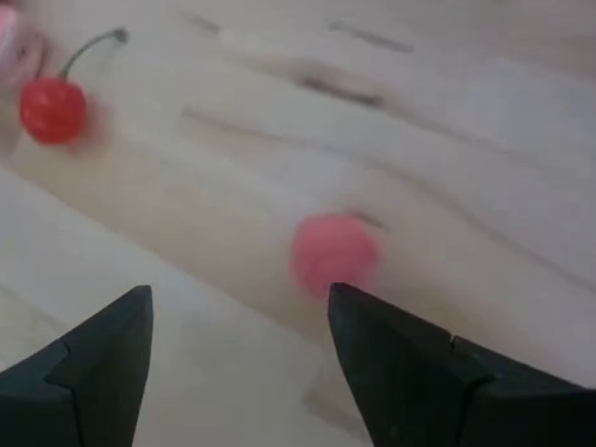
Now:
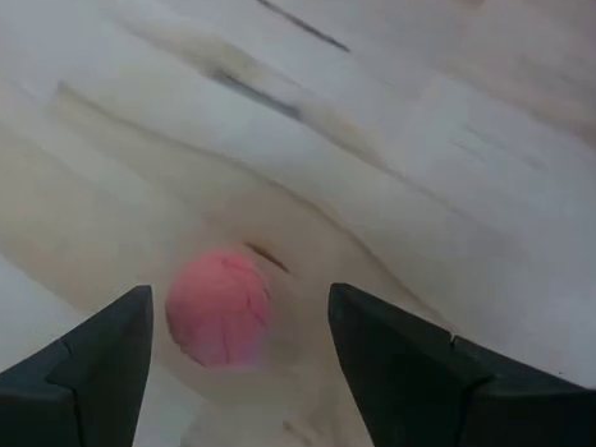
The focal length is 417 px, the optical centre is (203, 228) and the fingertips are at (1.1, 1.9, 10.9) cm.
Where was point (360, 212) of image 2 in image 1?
[436, 171]
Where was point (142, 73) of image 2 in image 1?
[247, 91]
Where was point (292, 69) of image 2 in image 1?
[364, 70]
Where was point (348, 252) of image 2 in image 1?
[432, 204]
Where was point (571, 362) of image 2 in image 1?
out of view
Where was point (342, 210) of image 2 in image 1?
[421, 171]
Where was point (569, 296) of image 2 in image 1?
out of view
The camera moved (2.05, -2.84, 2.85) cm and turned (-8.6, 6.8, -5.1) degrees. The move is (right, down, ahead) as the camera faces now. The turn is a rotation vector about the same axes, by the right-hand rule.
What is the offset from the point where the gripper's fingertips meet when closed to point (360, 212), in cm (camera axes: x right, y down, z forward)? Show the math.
Same point in image 1: (436, 171)
Lens distortion: small
Without the rotation = (436, 171) rotated by (8.6, -6.8, 5.1) degrees = (387, 129)
Disparity in y = 129 - 212 = -83 px
Pixels from centre = 129 - 228 = -99 px
Depth = (focal length · move down - pixels from centre · move ahead) / disparity = (417 · (-2.84) - (-99) · 2.85) / (-83) = (-1184.28 - (-282.15)) / (-83) = -902.13 / (-83) = 10.9 cm
Right of the camera = (x - centre x) · depth / focal length = (360 - 203) · 10.9 / 417 = 4.1 cm
Down from the camera = (y - centre y) · depth / focal length = (212 - 228) · 10.9 / 417 = -0.4 cm
From the fingertips = (right, down, depth) - fingertips = (4.1, -0.4, 10.9) - (1.1, 1.9, 10.9) = (3.0, -2.3, 0.0) cm
Would closing now pinch that exact spot? no
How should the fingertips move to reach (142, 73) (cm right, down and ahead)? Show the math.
Same point in image 1: (247, 91)
Lens distortion: small
Without the rotation = (247, 91) rotated by (8.6, -6.8, 5.1) degrees = (214, 21)
Disparity in x = 214 - 142 = 72 px
Pixels from centre = 214 - 203 = 11 px
Depth = (focal length · move right - pixels from centre · move ahead) / disparity = (417 · 2.05 - 11 · 2.85) / 72 = (854.85 - 31.35) / 72 = 823.5 / 72 = 11.4 cm
Right of the camera = (x - centre x) · depth / focal length = (142 - 203) · 11.4 / 417 = -1.7 cm
Down from the camera = (y - centre y) · depth / focal length = (73 - 228) · 11.4 / 417 = -4.2 cm
From the fingertips = (right, down, depth) - fingertips = (-1.7, -4.2, 11.4) - (1.1, 1.9, 10.9) = (-2.8, -6.1, 0.5) cm
Would closing now pinch that exact spot? no
